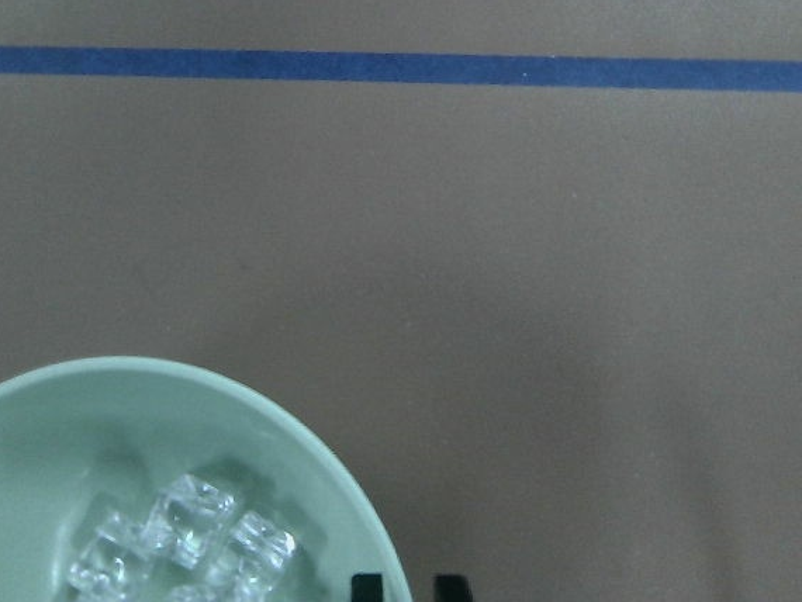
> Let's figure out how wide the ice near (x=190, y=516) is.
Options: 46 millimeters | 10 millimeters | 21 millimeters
21 millimeters
